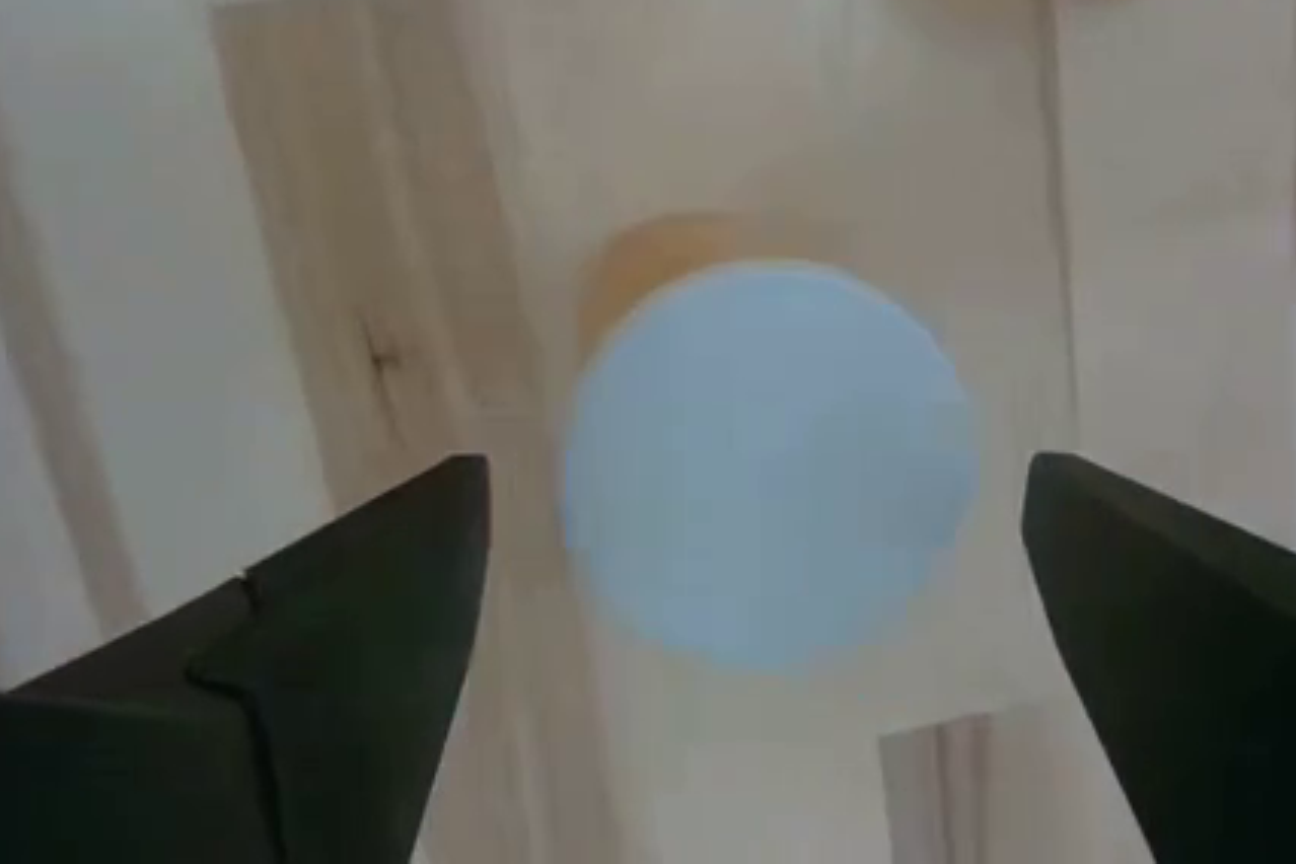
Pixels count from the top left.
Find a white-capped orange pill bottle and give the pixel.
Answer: (x=762, y=466)
